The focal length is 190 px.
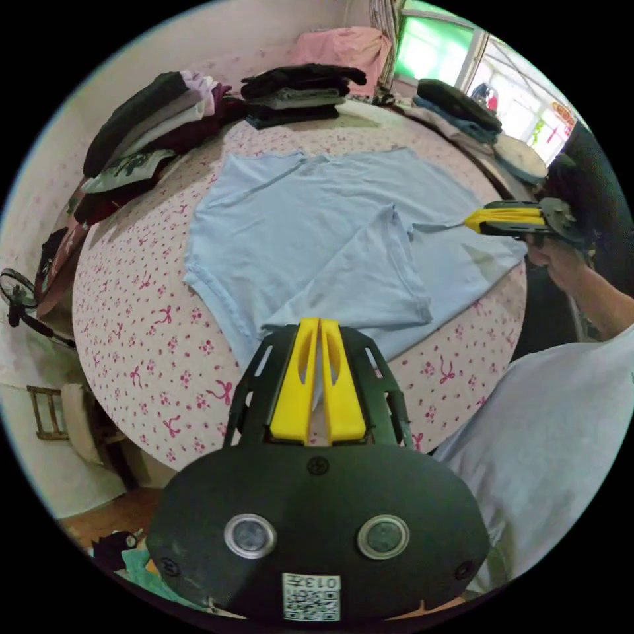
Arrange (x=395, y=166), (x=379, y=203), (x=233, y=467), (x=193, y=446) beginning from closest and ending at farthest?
1. (x=233, y=467)
2. (x=193, y=446)
3. (x=379, y=203)
4. (x=395, y=166)

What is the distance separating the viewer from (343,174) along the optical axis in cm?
25.3

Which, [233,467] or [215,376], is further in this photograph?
[215,376]

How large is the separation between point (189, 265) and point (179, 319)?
0.068m

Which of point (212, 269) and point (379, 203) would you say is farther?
point (379, 203)

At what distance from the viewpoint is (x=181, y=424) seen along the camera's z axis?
0.511 feet

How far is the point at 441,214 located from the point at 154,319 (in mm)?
444

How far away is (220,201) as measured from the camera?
22.9cm

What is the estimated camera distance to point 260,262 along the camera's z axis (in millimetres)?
200

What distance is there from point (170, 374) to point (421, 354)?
283 mm

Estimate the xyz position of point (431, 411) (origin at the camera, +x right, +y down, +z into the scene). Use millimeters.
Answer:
(123, 97, 167)

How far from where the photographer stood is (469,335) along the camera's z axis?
0.620ft

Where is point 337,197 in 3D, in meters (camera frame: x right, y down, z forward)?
(0.028, -0.180, 0.233)

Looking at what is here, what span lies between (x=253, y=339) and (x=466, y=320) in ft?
0.839

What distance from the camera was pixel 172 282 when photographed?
19.6cm

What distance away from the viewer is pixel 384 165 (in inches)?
10.57

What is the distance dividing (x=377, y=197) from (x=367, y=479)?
31.1 centimetres

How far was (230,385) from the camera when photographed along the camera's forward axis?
0.170 metres

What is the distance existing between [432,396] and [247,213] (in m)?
0.327

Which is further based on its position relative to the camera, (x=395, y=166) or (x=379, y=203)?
(x=395, y=166)

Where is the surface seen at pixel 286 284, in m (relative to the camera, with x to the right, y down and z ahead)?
(-0.035, -0.040, 0.194)

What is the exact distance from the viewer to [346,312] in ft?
0.588

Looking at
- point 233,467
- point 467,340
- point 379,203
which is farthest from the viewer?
point 379,203
